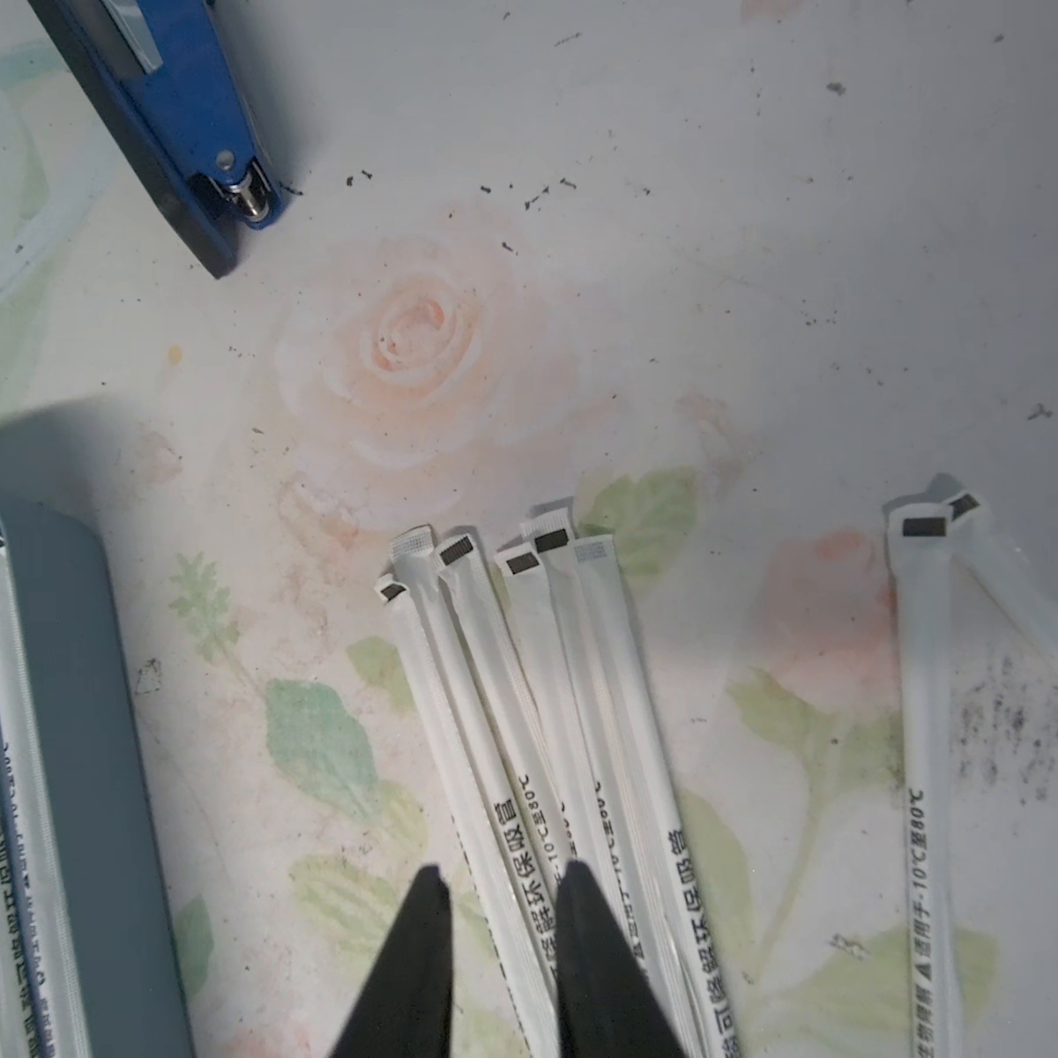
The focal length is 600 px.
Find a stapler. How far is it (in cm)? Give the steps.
Location: (141, 49)
Opposite edges: (117, 143), (230, 72)
Size in the image = √((230 − 117)² + (143 − 72)²) = 133 px
Actual size ≈ 4.0 cm
Depth = focal length × actual size / size in the image = 600 × 4.0 / 133 = 18.0 cm
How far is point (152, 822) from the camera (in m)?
0.20
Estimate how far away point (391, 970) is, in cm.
7.2
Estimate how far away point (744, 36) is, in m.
0.19
